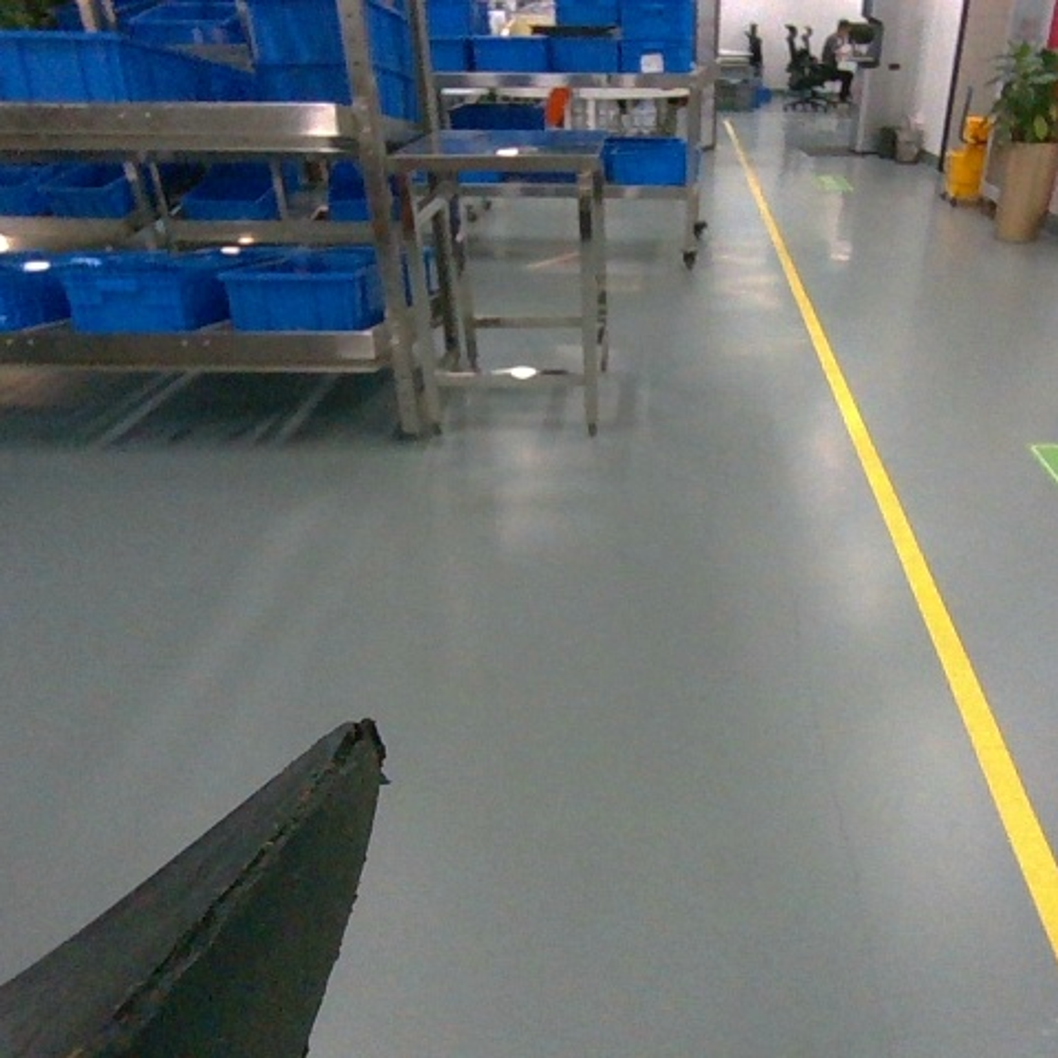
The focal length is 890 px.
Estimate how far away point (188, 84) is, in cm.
236.4
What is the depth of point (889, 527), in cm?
218.5
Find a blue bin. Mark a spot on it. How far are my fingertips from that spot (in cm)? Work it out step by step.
Where the fingertips would meet: at (728, 749), depth: about 10.1 cm
Blue bin: at (322, 287), depth: about 230.8 cm
Ahead = object depth - fingertip depth = 230.8 - 10.1 = 220.7 cm
Right of the fingertips: about -86.4 cm
Down from the fingertips: about -70.9 cm
Distance = sqrt(ahead^2 + right^2 + down^2) = sqrt(220.7^2 + (-86.4)^2 + (-70.9)^2) = 247.4 cm
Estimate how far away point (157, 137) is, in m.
2.097
